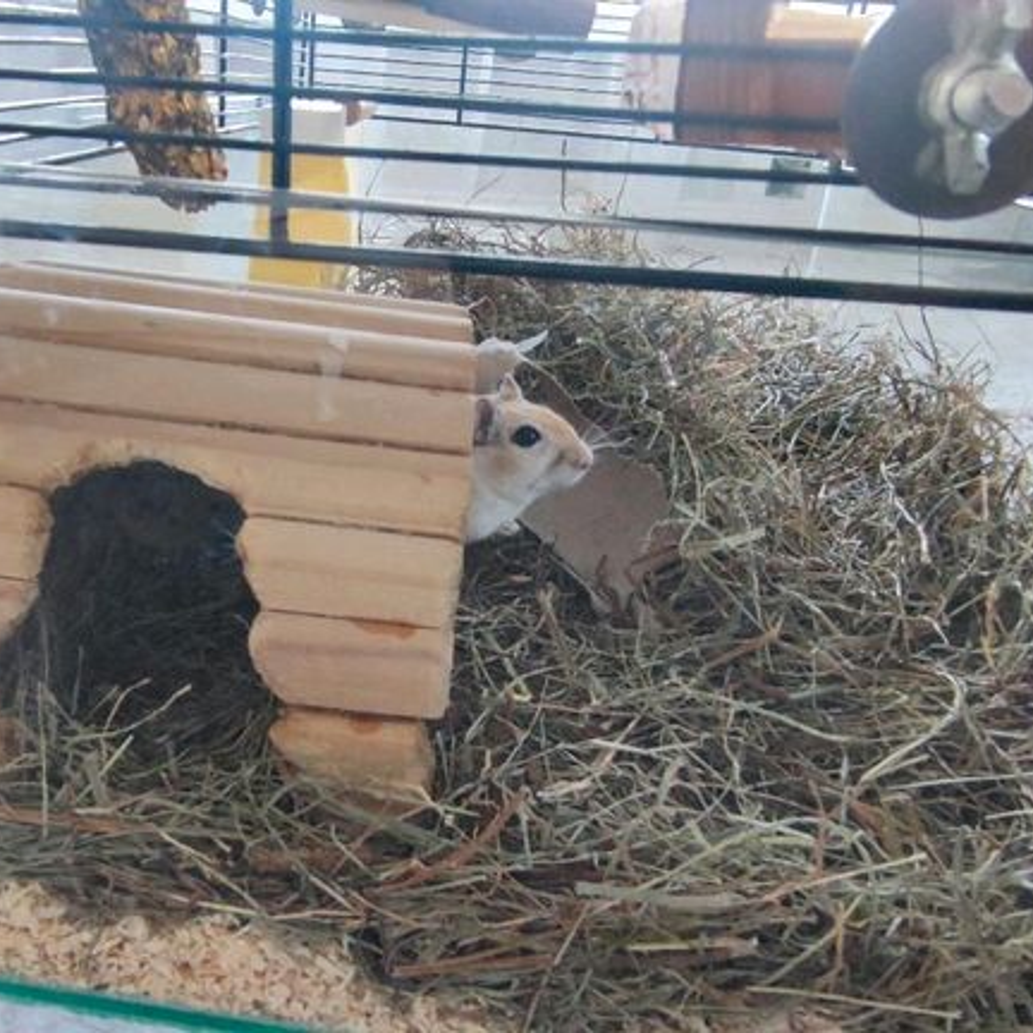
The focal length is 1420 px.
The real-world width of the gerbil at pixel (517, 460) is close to 1.5 in.
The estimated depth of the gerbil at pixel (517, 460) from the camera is 14.7 in.
